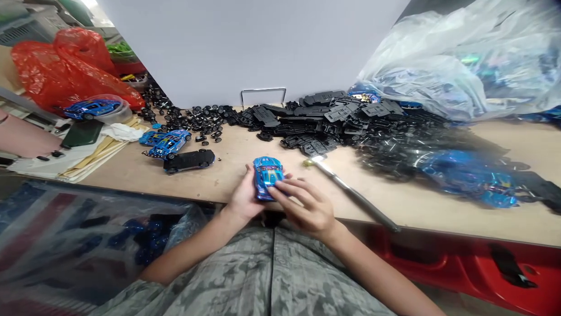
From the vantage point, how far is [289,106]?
53.8 cm

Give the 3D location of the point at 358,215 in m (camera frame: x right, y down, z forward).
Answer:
(0.166, 0.168, 0.350)

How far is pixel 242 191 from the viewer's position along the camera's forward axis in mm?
254

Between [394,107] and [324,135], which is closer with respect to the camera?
[324,135]

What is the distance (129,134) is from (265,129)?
404 millimetres

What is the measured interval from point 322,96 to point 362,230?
1115 mm

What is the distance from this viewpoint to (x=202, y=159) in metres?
0.33

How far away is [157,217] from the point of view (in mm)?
808

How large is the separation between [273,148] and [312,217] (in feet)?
0.86

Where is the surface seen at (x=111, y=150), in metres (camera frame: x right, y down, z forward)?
(-0.489, -0.028, 0.322)

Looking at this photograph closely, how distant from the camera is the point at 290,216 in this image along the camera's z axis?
22.9 cm

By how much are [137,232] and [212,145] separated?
1097mm

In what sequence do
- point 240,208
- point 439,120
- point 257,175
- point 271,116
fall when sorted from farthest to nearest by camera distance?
point 439,120 → point 271,116 → point 257,175 → point 240,208

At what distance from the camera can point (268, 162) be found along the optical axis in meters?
0.30

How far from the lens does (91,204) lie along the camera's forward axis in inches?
29.40

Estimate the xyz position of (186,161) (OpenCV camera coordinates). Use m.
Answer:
(-0.237, 0.010, 0.318)

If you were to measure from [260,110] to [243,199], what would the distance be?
38.3 centimetres

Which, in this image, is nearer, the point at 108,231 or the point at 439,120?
the point at 439,120

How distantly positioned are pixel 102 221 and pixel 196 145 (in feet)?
4.12

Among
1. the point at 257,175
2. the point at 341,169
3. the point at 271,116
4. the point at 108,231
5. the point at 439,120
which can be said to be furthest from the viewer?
the point at 108,231

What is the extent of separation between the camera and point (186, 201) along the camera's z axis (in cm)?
54.0

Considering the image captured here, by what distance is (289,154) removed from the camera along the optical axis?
1.362ft

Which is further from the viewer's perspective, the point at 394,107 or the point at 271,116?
the point at 394,107
